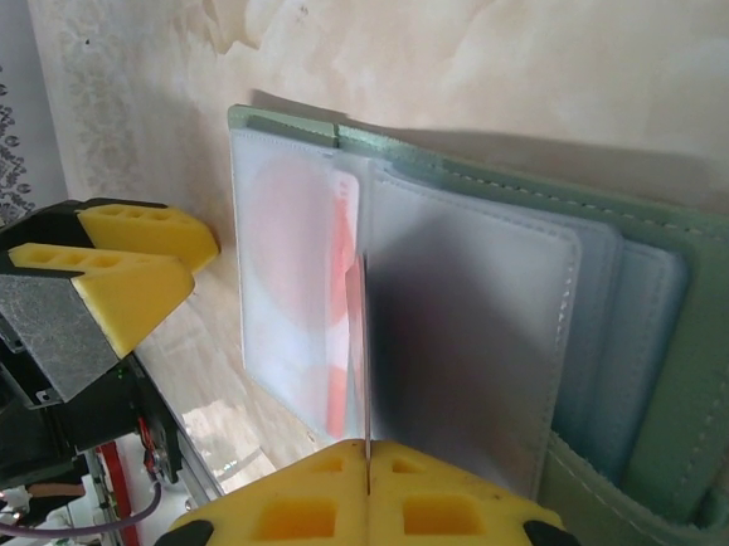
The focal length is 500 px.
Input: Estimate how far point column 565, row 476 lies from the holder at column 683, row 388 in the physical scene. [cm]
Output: Roughly 2.4 cm in a straight line.
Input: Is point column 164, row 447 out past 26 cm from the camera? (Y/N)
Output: Y
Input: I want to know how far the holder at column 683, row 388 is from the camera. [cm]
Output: Its depth is about 7.7 cm.
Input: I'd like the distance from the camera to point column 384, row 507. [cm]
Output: Maybe 6.6 cm.
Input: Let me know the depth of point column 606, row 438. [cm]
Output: The depth is 8.7 cm.
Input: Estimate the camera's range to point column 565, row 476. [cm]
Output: Around 8.5 cm.
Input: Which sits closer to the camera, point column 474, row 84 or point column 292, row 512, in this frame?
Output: Point column 292, row 512, I think.
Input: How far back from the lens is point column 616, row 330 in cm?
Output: Point column 616, row 330 sits about 8.2 cm away.
